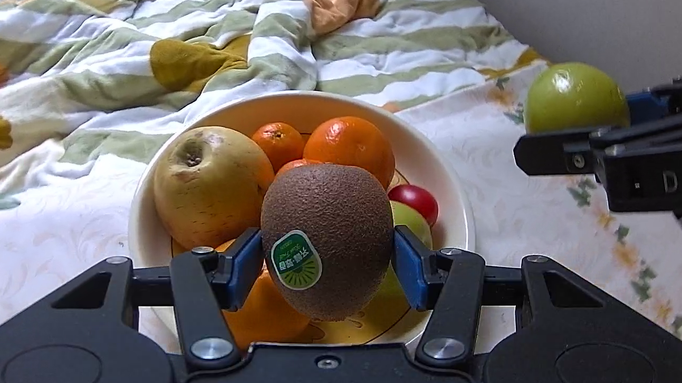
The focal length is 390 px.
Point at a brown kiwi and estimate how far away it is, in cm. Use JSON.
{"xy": [341, 207], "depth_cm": 12.7}
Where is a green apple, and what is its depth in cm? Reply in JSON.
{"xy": [569, 95], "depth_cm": 13.7}
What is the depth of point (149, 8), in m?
0.80
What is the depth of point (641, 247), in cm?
23.9
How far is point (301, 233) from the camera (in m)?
0.12
